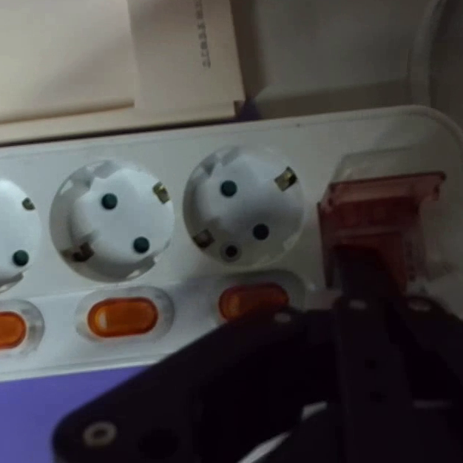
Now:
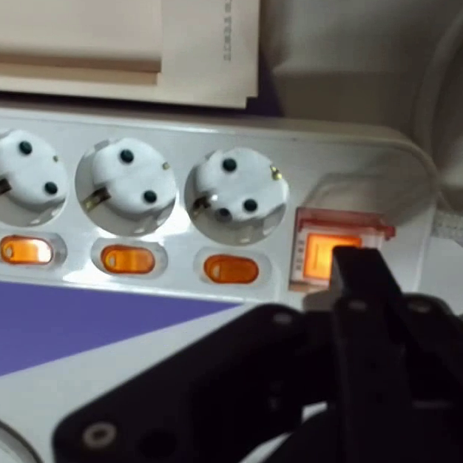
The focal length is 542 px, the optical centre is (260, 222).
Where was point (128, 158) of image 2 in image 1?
[111, 204]
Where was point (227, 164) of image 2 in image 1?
[226, 189]
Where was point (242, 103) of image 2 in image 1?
[230, 111]
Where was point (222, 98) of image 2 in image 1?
[208, 109]
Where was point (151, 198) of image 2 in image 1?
[144, 247]
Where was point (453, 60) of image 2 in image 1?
[434, 57]
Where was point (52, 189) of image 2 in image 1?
[22, 260]
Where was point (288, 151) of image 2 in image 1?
[294, 140]
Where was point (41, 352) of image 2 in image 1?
out of view
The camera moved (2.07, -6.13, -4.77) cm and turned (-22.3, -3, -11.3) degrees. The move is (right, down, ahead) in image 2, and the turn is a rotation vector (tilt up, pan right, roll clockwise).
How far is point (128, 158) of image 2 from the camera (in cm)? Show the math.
Match in image 1: (111, 204)
Lens distortion: small
Without the rotation = (111, 204) rotated by (22.3, 3, 11.3) degrees = (156, -49)
Disparity in y = -49 − 158 = -207 px
Pixels from centre = -49 − 222 = -271 px
Depth = (focal length × move down − pixels from centre × move ahead) ÷ disparity = (542 × (-6.13) − (-271) × (-4.77)) ÷ (-207) = (-3322.46 − 1292.67) ÷ (-207) = -4615.13 ÷ (-207) = 22.3 cm
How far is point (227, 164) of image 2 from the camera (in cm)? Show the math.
Match in image 1: (226, 189)
Lens distortion: small
Without the rotation = (226, 189) rotated by (22.3, 3, 11.3) degrees = (283, -42)
Disparity in y = -42 − 164 = -206 px
Pixels from centre = -42 − 222 = -264 px
Depth = (focal length × move down − pixels from centre × move ahead) ÷ disparity = (542 × (-6.13) − (-264) × (-4.77)) ÷ (-206) = (-3322.46 − 1259.28) ÷ (-206) = -4581.74 ÷ (-206) = 22.2 cm
